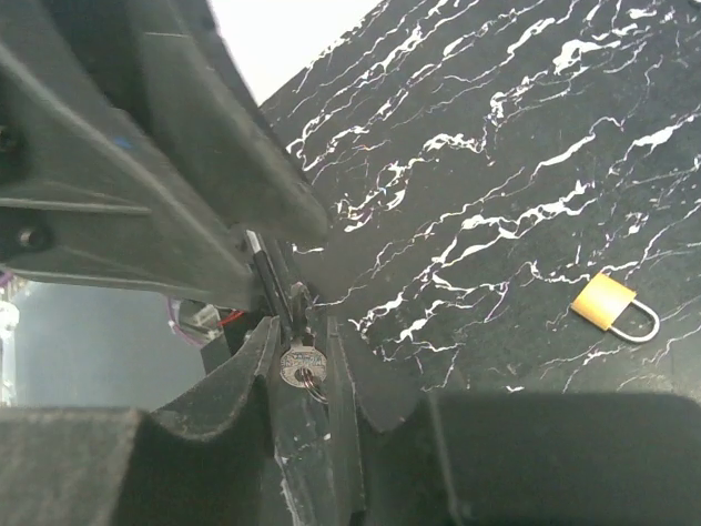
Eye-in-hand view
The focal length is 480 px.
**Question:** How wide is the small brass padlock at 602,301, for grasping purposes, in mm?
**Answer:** Roughly 35 mm.

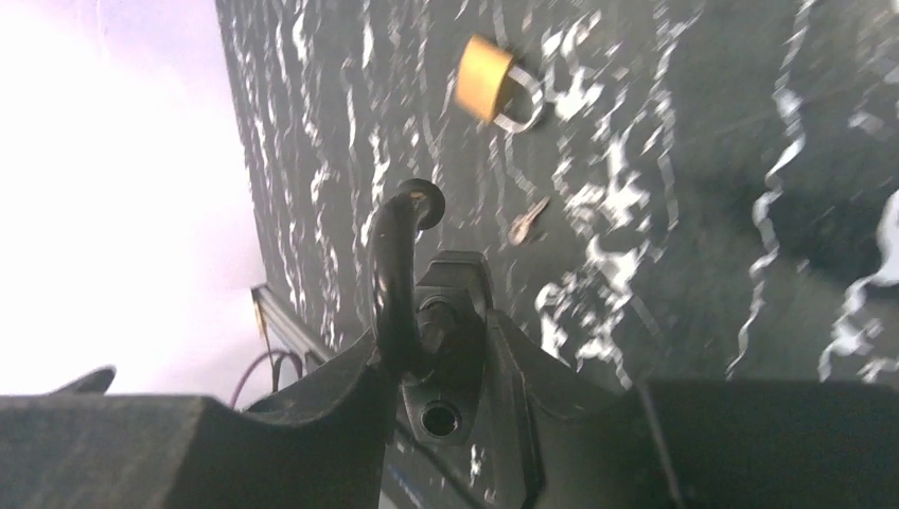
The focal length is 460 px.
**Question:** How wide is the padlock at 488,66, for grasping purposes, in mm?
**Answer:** Roughly 34 mm.

